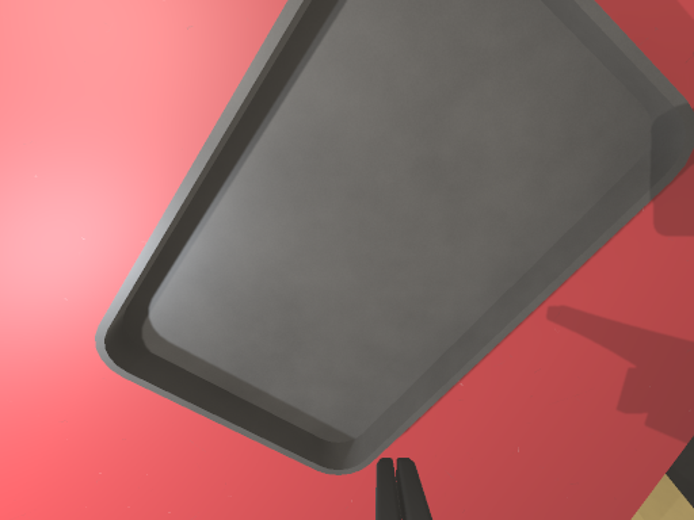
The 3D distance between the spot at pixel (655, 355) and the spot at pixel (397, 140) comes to 214 millimetres.
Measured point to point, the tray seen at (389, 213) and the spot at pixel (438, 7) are 92 millimetres apart.
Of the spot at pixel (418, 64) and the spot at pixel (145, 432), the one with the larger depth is the spot at pixel (145, 432).
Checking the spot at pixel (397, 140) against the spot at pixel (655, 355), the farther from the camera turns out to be the spot at pixel (655, 355).
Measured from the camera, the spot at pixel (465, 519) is 322 millimetres away.
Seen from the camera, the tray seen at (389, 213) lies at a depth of 212 millimetres.
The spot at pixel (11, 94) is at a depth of 188 millimetres.
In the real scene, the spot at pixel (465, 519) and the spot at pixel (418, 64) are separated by 326 millimetres, point to point.
